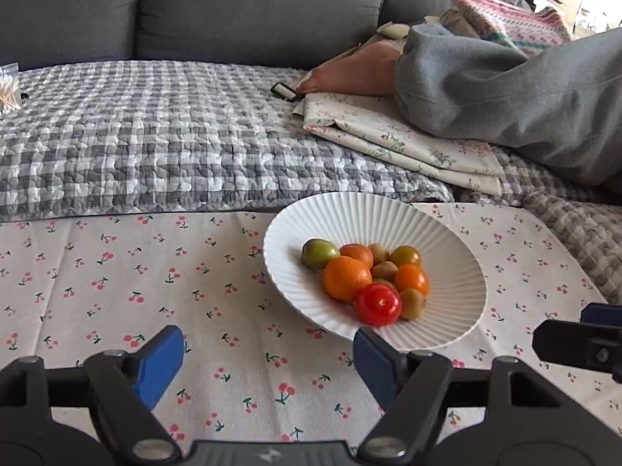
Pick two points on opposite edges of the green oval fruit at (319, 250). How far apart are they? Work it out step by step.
Real size ≈ 3.1 cm
Opposite edges: (304, 263), (330, 242)
Size in the image = sqrt((330 - 304)^2 + (263 - 242)^2) = 33 px
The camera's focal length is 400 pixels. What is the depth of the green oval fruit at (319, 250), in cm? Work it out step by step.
Distance from the camera = focal length * real size / size in the image = 400 * 3.1 / 33 = 37.6 cm
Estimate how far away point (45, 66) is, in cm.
76.1
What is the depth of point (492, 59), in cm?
52.9
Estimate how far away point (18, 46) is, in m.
0.731
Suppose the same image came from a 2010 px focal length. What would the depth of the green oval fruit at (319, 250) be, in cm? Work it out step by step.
Distance from the camera = focal length * real size / size in the image = 2010 * 3.1 / 33 = 188.8 cm
